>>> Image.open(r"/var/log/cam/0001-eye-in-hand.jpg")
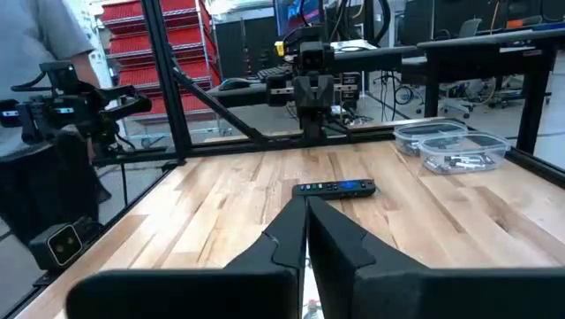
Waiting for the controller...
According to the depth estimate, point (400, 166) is 577 millimeters from the camera.
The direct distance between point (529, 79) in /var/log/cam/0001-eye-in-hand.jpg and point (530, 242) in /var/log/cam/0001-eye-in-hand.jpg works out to 1430 millimeters.
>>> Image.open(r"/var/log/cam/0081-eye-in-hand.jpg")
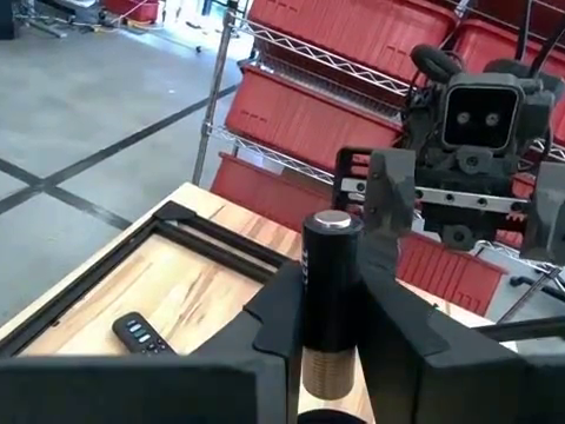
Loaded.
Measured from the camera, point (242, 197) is 1464 millimeters away.
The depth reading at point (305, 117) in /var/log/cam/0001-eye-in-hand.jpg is 745 millimeters.
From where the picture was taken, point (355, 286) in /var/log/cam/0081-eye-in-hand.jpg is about 90 millimeters away.
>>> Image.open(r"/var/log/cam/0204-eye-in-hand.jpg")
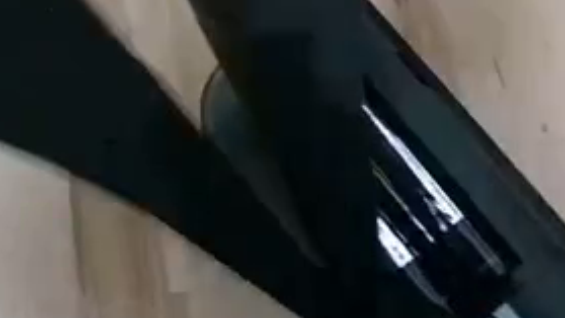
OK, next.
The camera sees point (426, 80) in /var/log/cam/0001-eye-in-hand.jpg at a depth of 1336 millimeters.
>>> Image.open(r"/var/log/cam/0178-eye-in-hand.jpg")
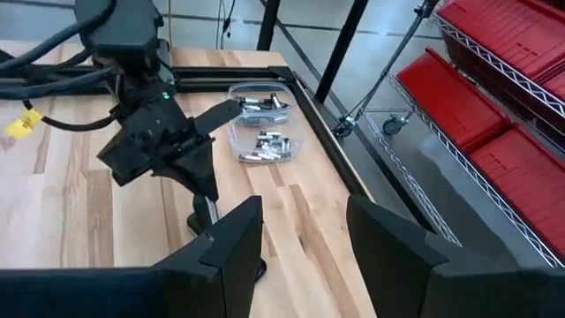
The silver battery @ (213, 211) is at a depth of 350 millimeters.
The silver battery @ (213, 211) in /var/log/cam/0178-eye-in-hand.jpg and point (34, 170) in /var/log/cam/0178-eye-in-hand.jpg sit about 304 millimeters from each other.
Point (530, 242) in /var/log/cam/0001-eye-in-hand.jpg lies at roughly 337 millimeters from the camera.
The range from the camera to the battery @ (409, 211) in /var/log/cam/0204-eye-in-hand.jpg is 103 millimeters.
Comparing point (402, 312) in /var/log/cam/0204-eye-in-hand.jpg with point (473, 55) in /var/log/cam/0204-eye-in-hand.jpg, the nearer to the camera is point (402, 312) in /var/log/cam/0204-eye-in-hand.jpg.
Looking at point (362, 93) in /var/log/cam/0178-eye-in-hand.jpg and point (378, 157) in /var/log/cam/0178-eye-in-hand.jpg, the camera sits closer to point (378, 157) in /var/log/cam/0178-eye-in-hand.jpg.
